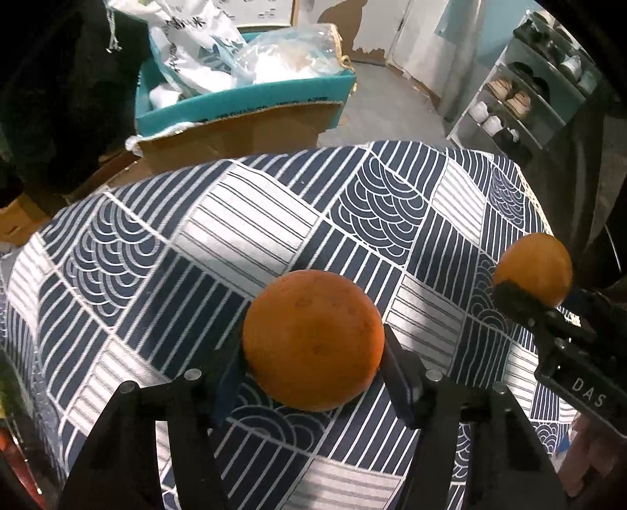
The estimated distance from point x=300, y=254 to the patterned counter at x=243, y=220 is 43 mm.
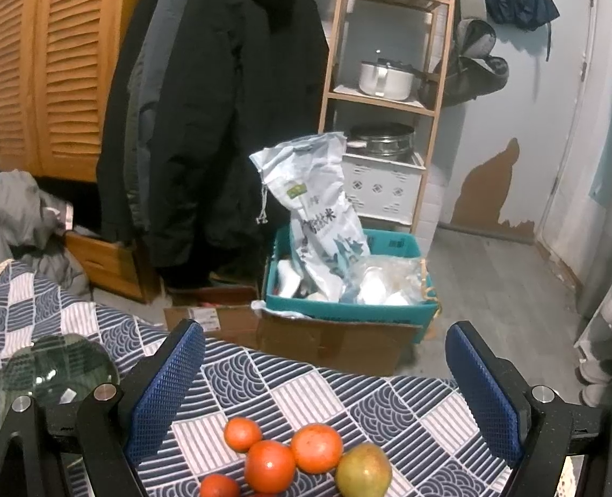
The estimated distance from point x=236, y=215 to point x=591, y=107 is 1770 mm.
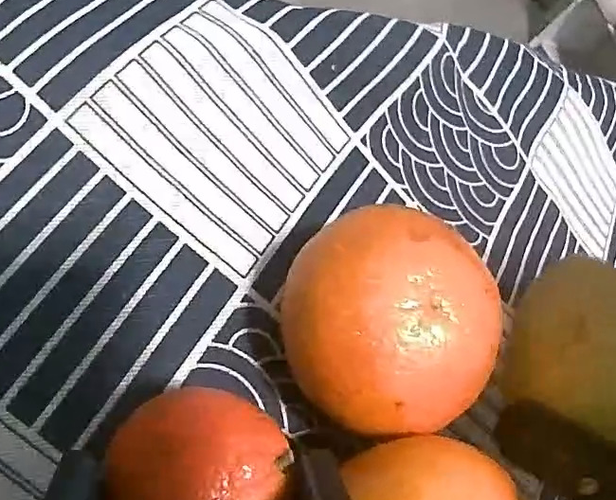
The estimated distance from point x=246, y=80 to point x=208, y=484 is 128 mm.
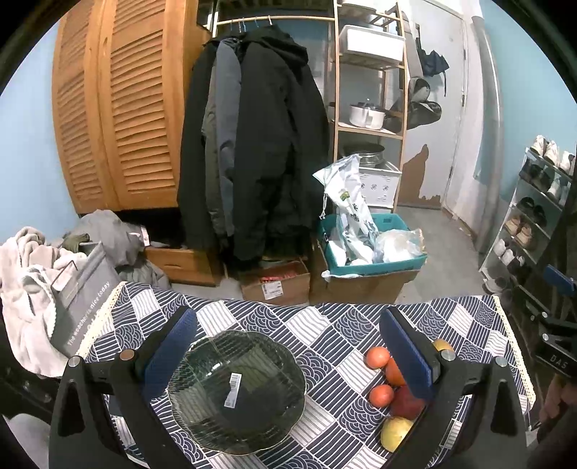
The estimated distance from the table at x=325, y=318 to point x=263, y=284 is 417 mm.
